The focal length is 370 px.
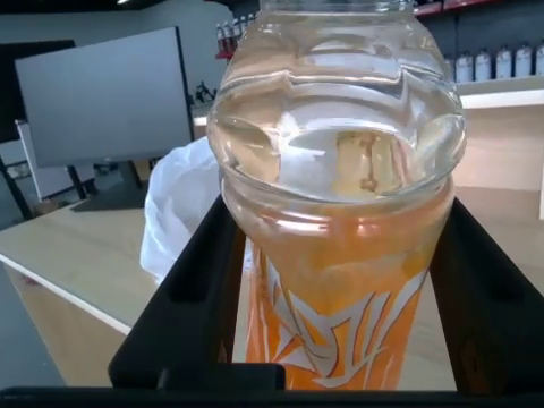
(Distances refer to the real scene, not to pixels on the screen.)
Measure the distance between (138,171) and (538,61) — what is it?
1846mm

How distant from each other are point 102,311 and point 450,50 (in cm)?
218.3

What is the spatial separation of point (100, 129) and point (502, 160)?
0.973 m

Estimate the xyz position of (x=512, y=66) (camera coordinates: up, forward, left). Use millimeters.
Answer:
(686, 1730, -1195)

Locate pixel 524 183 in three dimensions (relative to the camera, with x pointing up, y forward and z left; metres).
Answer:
(0.034, 0.569, -0.412)

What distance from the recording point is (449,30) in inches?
77.44

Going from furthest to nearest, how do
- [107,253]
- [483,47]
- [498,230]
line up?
[483,47] > [107,253] > [498,230]

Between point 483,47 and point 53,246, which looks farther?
point 483,47

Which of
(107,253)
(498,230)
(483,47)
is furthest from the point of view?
(483,47)

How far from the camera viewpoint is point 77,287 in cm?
60.6

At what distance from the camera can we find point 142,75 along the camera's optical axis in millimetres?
932

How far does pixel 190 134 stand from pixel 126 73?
0.787ft

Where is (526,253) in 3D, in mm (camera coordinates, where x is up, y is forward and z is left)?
(-60, 422, -309)

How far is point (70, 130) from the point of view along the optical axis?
3.631ft

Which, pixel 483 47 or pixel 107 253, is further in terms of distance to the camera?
pixel 483 47

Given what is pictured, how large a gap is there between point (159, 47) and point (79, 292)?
0.587 meters

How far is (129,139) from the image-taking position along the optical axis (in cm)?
99.6

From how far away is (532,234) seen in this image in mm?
455

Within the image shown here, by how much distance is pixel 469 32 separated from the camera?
6.255ft

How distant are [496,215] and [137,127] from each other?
0.836 meters

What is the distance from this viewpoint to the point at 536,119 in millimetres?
524

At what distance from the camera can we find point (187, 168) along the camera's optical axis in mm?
701

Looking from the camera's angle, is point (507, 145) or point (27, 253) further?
point (27, 253)
